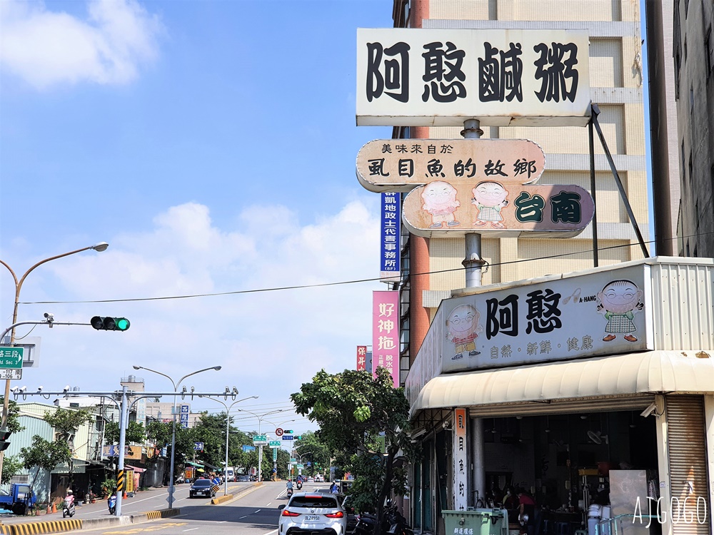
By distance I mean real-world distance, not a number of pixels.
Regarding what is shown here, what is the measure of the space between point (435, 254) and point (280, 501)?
102 ft

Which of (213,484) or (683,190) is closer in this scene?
(683,190)

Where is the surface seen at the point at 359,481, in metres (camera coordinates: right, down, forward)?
(0.08, 7.11, 26.09)

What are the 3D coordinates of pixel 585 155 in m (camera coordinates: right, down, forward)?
(11.39, -5.58, 39.19)

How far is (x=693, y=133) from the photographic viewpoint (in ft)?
82.7

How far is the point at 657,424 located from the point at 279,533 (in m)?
11.7

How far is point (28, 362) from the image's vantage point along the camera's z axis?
24.0m

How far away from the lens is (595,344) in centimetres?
1560

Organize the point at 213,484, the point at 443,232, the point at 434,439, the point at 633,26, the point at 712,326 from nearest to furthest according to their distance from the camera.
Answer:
the point at 712,326 → the point at 443,232 → the point at 434,439 → the point at 633,26 → the point at 213,484

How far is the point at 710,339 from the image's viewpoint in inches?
583

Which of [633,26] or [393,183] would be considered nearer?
[393,183]

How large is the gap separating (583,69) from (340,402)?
1258 centimetres

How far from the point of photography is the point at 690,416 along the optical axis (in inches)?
574

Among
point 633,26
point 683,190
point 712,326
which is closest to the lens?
point 712,326

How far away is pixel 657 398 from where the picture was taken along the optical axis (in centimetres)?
1469

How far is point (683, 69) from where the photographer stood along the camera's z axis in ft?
94.0

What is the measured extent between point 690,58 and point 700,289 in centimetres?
1407

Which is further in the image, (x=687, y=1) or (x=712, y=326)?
(x=687, y=1)

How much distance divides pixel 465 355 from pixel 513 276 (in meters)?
22.1

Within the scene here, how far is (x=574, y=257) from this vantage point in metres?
39.7

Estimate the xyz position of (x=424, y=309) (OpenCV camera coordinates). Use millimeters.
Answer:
(3396, 2102, 39500)

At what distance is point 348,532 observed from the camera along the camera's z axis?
27.4m

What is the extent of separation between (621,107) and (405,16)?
14.5 m
